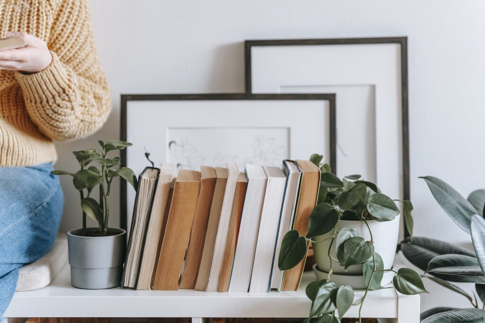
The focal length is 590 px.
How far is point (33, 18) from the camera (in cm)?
100.9
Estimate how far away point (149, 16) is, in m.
1.19
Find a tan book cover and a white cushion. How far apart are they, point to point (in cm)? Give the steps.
Tan book cover: pixel (302, 217), depth ≈ 92.3 cm
White cushion: pixel (43, 267), depth ≈ 96.7 cm
Offset across the image ≈ 43.0 cm
Depth offset = 96.7 - 92.3 = 4.4 cm
Distance = √(offset across the image² + depth offset²) = √(43.0² + 4.4²) = 43.2 cm
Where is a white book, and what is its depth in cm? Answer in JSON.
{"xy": [285, 217], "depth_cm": 93.1}
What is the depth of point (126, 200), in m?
1.15
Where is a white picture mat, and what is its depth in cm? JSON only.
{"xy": [222, 116], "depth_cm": 114.5}
